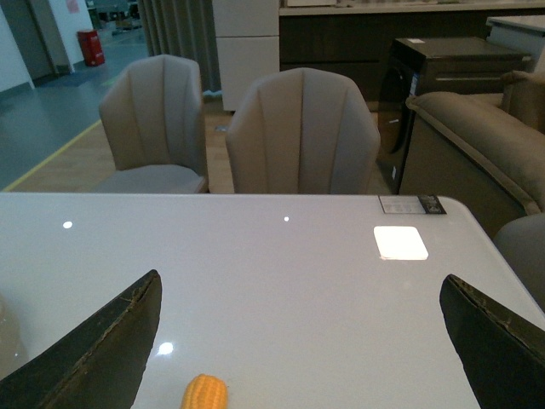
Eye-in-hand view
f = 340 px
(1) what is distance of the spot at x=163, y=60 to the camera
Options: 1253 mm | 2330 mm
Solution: 1253 mm
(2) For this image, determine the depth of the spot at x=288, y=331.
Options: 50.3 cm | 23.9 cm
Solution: 50.3 cm
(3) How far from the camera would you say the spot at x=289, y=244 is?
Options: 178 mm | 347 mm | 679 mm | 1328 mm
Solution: 679 mm
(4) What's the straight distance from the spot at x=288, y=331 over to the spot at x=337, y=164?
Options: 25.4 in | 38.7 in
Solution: 25.4 in
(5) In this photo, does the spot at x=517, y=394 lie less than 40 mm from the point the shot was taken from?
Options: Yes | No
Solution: No
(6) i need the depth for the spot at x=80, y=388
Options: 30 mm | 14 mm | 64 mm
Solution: 64 mm
